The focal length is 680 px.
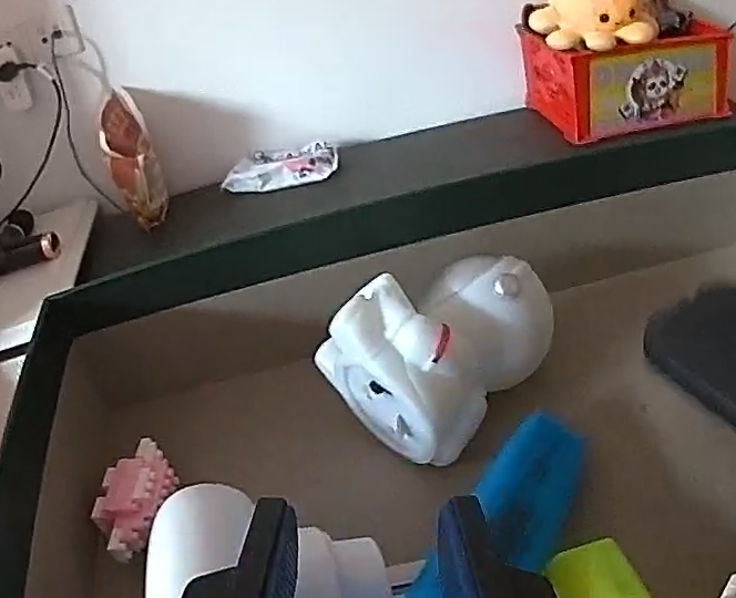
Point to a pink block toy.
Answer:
(138, 512)

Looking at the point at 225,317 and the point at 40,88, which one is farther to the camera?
the point at 40,88

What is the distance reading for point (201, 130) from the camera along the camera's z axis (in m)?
1.14

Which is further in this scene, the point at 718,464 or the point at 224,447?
the point at 224,447

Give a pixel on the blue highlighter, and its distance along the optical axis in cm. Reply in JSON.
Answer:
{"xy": [531, 488], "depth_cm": 16.1}

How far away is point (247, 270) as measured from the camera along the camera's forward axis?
227 mm

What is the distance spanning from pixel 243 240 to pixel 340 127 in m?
1.00

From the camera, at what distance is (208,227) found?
104.6cm

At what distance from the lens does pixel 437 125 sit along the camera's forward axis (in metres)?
1.20

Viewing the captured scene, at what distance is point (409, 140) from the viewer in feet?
3.84

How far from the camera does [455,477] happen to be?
0.20 meters

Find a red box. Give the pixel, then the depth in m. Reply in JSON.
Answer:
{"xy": [630, 80], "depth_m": 0.999}

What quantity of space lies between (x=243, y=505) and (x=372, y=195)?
2.942 feet

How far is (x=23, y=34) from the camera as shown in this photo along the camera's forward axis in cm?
97.1

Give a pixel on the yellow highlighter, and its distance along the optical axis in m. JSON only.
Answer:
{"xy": [609, 597], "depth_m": 0.137}

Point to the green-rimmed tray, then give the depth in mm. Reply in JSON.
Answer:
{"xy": [9, 455], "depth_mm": 163}

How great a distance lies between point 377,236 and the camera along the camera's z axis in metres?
0.23

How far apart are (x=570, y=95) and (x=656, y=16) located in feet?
0.89

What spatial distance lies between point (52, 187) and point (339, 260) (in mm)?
1052

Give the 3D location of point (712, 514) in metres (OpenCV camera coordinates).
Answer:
(0.095, 0.058, 0.165)

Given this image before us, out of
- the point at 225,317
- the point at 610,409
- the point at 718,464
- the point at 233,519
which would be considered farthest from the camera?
the point at 225,317

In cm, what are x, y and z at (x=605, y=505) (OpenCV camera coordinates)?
(6.7, 5.7, 17.6)
